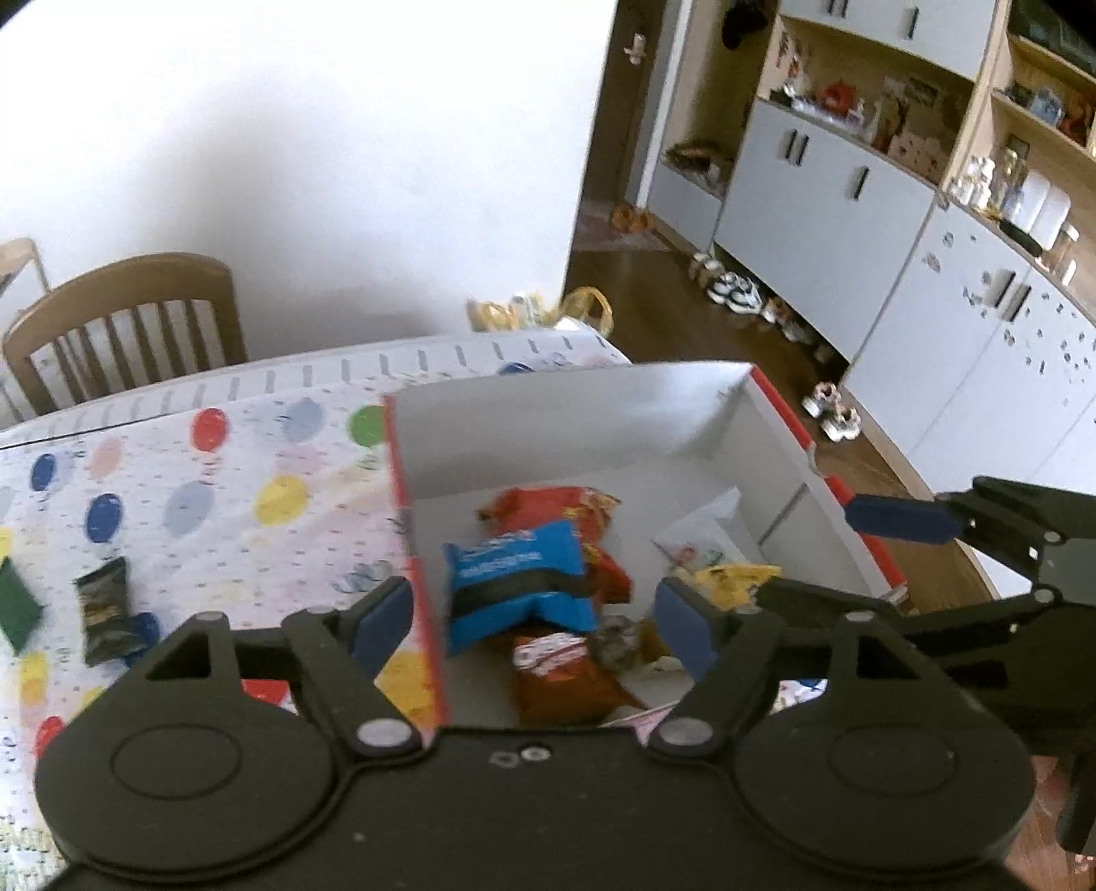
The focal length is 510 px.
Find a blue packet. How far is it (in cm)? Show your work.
Pixel: (519, 576)
Endpoints: (451, 596), (584, 574)
Span in pixels = √((584 - 451)² + (596 - 574)²) = 135 px
Actual span ≈ 7.4 cm
Distance = focal length × actual span / span in pixels = 510 × 7.4 / 135 = 28.0 cm
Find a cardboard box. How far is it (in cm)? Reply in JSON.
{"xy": [659, 437], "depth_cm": 40.6}
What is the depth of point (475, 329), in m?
1.288
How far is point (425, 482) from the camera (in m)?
0.363
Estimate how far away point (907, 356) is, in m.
1.434
